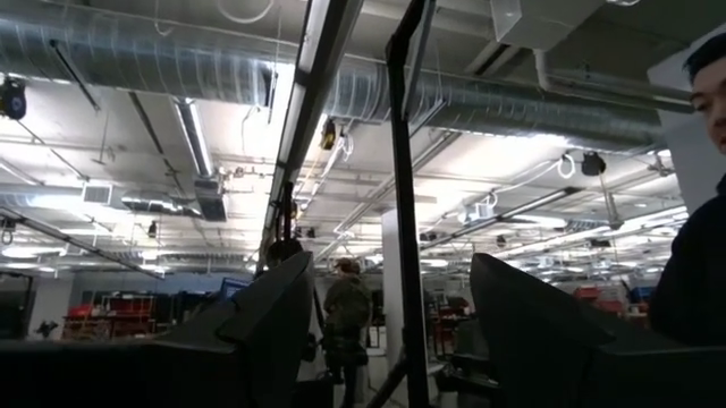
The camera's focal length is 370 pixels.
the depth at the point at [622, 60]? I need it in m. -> The depth is 2.804m.
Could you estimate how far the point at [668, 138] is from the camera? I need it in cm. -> About 336.0cm from the camera.
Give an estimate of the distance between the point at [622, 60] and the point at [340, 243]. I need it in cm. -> Close to 446.4cm.
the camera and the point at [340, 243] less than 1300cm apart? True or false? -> true
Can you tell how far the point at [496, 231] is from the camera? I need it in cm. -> Its depth is about 603.4cm.
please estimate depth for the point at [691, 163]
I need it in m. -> The depth is 3.143m.
